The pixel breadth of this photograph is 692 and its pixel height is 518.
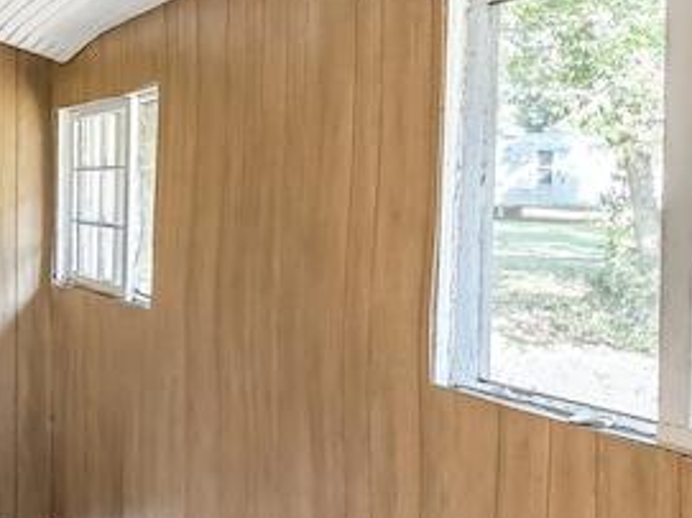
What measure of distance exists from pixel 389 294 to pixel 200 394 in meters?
1.04

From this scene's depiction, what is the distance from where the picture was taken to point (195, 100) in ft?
9.58

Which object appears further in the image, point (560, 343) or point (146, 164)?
point (146, 164)

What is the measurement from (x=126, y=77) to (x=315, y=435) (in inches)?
71.6

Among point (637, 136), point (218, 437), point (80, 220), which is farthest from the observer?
point (80, 220)

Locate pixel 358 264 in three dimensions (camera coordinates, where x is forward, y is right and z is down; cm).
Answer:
(204, 2, 1)

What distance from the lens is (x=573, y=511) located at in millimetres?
1483

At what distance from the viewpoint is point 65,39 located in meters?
4.00

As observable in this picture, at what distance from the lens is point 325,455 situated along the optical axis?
2.16 metres

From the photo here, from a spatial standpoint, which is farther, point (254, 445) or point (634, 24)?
point (254, 445)

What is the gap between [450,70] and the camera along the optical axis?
1.80 metres

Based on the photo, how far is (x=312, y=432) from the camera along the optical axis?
2.20 meters

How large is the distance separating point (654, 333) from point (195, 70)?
181 cm

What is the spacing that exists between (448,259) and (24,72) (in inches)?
125

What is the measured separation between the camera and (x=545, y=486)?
1.54 metres

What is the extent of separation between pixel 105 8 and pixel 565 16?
2149 mm

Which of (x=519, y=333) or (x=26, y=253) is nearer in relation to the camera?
(x=519, y=333)

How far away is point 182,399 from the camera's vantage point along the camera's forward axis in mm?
2942

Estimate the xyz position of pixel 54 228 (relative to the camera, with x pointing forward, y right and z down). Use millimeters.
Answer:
(4446, -1242, -129)

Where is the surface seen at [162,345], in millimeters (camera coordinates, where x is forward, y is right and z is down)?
(3111, -551, 261)

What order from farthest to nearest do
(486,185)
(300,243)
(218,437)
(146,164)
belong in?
(146,164) → (218,437) → (300,243) → (486,185)

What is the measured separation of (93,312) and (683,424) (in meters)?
2.87

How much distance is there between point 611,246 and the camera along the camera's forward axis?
1.53 m
